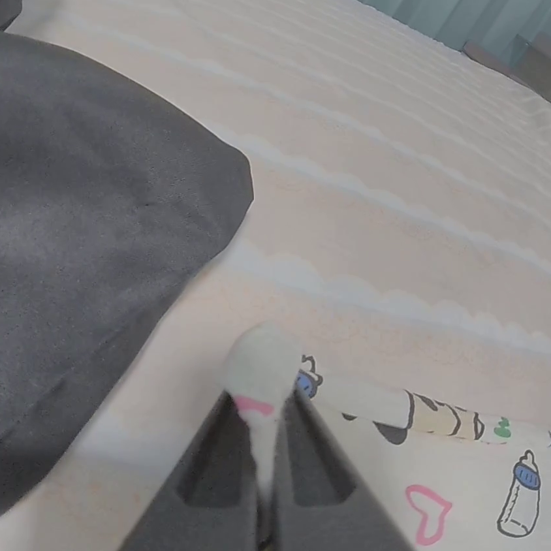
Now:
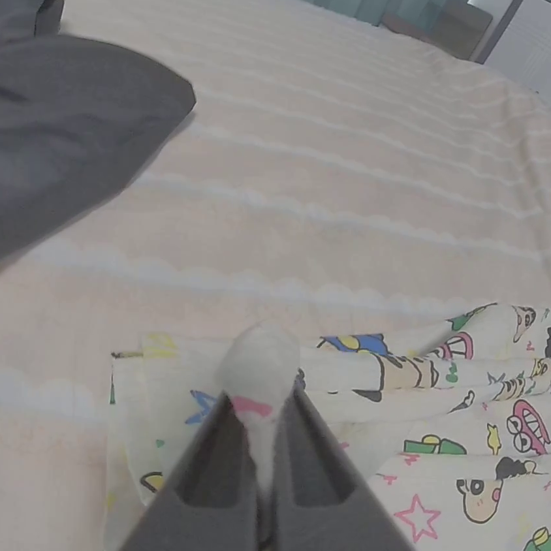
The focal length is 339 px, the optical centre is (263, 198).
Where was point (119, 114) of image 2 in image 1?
[44, 264]
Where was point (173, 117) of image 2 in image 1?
[196, 253]
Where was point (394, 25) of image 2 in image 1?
[478, 57]
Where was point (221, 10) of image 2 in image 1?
[297, 12]
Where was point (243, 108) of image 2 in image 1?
[338, 200]
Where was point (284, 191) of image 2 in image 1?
[417, 445]
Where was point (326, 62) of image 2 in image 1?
[434, 105]
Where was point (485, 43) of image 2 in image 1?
out of view
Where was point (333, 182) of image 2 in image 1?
[489, 388]
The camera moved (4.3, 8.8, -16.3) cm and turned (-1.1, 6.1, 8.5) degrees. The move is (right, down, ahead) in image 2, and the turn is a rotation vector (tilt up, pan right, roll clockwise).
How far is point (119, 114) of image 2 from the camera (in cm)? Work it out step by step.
Same point in image 1: (44, 264)
Lens distortion: too large to triangulate
Depth by eye ≈ 23.8 cm
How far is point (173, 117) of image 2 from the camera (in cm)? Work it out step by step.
Same point in image 1: (196, 253)
Lens distortion: small
Corrected for the turn = (196, 253) rotated by (1.1, -6.1, -8.5) degrees = (167, 260)
Disparity in y = 260 − 117 = 143 px
Pixels from centre = 260 − 198 = 62 px
Depth = (focal length × move down − pixels from centre × move ahead) ÷ disparity = (339 × 8.8 − 62 × (-16.3)) ÷ 143 = (2983.2 − (-1010.6)) ÷ 143 = 3993.8 ÷ 143 = 27.9 cm
